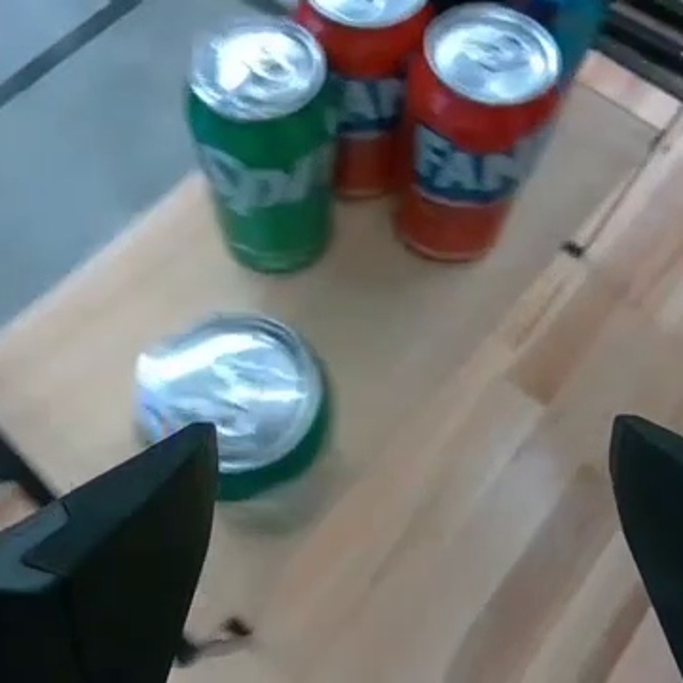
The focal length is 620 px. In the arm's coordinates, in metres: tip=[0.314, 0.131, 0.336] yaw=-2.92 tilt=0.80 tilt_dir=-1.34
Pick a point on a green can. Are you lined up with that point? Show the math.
Green can: pixel (234, 403)
Spot straight below the gripper: (368, 597)
Gap right in the image ~ -0.048 m
Gap up in the image ~ 0.041 m
Image right, in the arm's axes = (cos(yaw), sin(yaw)) = (cos(-2.92), sin(-2.92)) = (-0.976, -0.220)
Image up, in the arm's axes = (-sin(yaw), cos(yaw)) = (0.220, -0.976)
Move = gap right * image right + gap up * image up = -0.048 * (-0.976, -0.220) + 0.041 * (0.220, -0.976) = (0.056, -0.029) m
Target = tip + move = (0.314, 0.131) + (0.056, -0.029) = (0.370, 0.102) m
Length of the move = sqrt(0.056**2 + (-0.029)**2) = 0.063 m
Lined up (within 0.02 m)? 0.063 >= 0.02, so no
